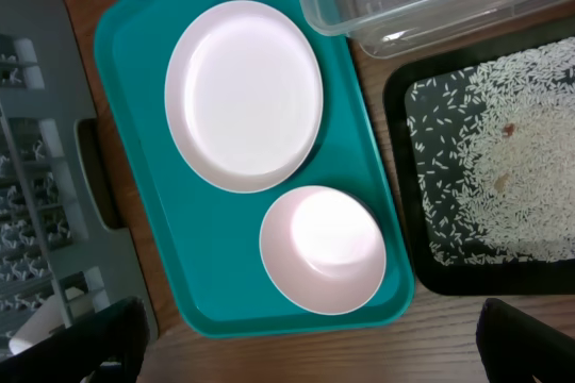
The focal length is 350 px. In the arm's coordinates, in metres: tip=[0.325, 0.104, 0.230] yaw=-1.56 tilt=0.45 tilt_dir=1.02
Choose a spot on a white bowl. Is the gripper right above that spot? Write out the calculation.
White bowl: pixel (322, 245)
Spot straight below the gripper: (412, 183)
Offset right in the picture ≈ -0.086 m
Offset up in the picture ≈ -0.072 m
Picture right, in the arm's axes = (cos(yaw), sin(yaw)) = (cos(-1.56), sin(-1.56)) = (0.011, -1.000)
Picture up, in the arm's axes = (-sin(yaw), cos(yaw)) = (1.000, 0.011)
Move = offset right × picture right + offset up × picture up = -0.086 × (0.011, -1.000) + (-0.072) × (1.000, 0.011) = (-0.073, 0.085) m
New position = tip + move = (0.325, 0.104) + (-0.073, 0.085) = (0.252, 0.189) m
Length of the move = √((-0.073)² + 0.085²) = 0.112 m
Lined up (within 0.02 m)? 0.112 ≥ 0.02, so no
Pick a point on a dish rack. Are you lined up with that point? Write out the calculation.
Dish rack: pixel (52, 249)
Spot straight below the gripper: (412, 183)
Offset right in the picture ≈ -0.380 m
Offset up in the picture ≈ -0.092 m
Picture right, in the arm's axes = (cos(yaw), sin(yaw)) = (cos(-1.56), sin(-1.56)) = (0.011, -1.000)
Picture up, in the arm's axes = (-sin(yaw), cos(yaw)) = (1.000, 0.011)
Move = offset right × picture right + offset up × picture up = -0.380 × (0.011, -1.000) + (-0.092) × (1.000, 0.011) = (-0.096, 0.379) m
New position = tip + move = (0.325, 0.104) + (-0.096, 0.379) = (0.229, 0.483) m
Length of the move = √((-0.096)² + 0.379²) = 0.391 m
Lined up (within 0.02 m)? 0.391 ≥ 0.02, so no
